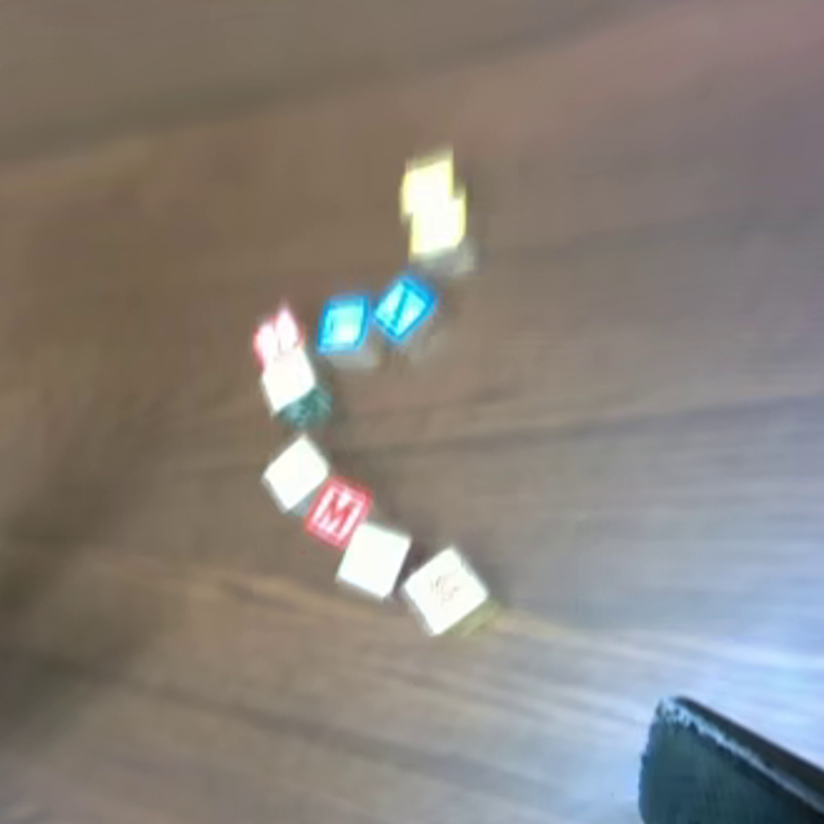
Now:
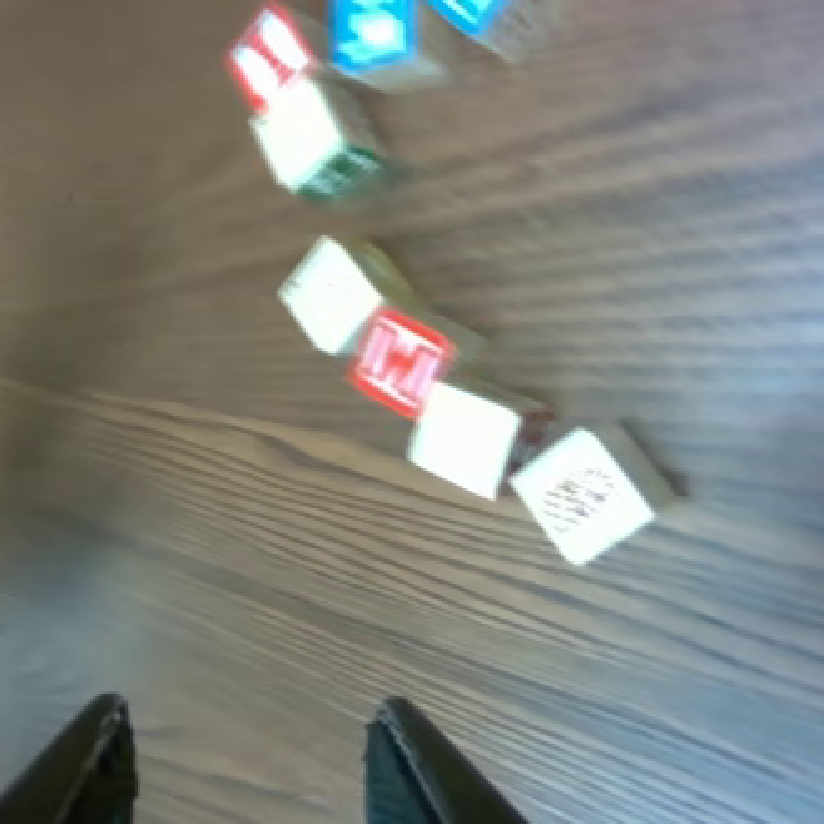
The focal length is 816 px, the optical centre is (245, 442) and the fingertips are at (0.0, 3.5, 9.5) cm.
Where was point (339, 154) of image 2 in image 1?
[310, 395]
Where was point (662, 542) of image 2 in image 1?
[494, 637]
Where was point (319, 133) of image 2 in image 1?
[301, 381]
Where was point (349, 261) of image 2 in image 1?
[311, 453]
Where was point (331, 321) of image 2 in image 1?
[295, 488]
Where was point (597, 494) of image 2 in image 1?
[455, 586]
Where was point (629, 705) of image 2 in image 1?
[467, 754]
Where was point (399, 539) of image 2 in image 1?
[315, 649]
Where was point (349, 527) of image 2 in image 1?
[279, 643]
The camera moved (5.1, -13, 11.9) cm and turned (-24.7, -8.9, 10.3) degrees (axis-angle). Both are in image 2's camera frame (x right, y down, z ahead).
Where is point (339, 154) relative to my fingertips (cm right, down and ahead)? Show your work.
Match in image 1: (310, 395)
Lens distortion: small
Corrected for the turn = (310, 395) rotated by (24.7, 8.9, -10.3) degrees = (413, -24)
Disparity in y = -24 − 154 = -178 px
Pixels from centre = -24 − 442 = -466 px
Depth = (focal length × move down − pixels from centre × move ahead) / disparity = (816 × (-13) − (-466) × 11.9) / (-178) = (-10608 − (-5545.4)) / (-178) = -5062.6 / (-178) = 28.4 cm
Right of the camera = (x − centre x) × depth / focal length = (339 − 245) × 28.4 / 816 = 3.3 cm
Down from the camera = (y − centre y) × depth / focal length = (154 − 442) × 28.4 / 816 = -10.0 cm
From the fingertips = (right, down, depth) − fingertips = (3.3, -10.0, 28.4) − (0.0, 3.5, 9.5) = (3.3, -13.5, 18.9) cm
Between the fingers? no
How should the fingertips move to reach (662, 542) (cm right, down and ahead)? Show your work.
Match in image 1: (494, 637)
Lens distortion: small
Corrected for the turn = (494, 637) rotated by (24.7, 8.9, -10.3) degrees = (644, 218)
Disparity in y = 218 − 542 = -324 px
Pixels from centre = 218 − 442 = -224 px
Depth = (focal length × move down − pixels from centre × move ahead) / disparity = (816 × (-13) − (-224) × 11.9) / (-324) = (-10608 − (-2665.6)) / (-324) = -7942.4 / (-324) = 24.5 cm
Right of the camera = (x − centre x) × depth / focal length = (662 − 245) × 24.5 / 816 = 12.5 cm
Down from the camera = (y − centre y) × depth / focal length = (542 − 442) × 24.5 / 816 = 3.0 cm
From the fingertips = (right, down, depth) − fingertips = (12.5, 3.0, 24.5) − (0.0, 3.5, 9.5) = (12.5, -0.5, 15.0) cm
Between the fingers? no
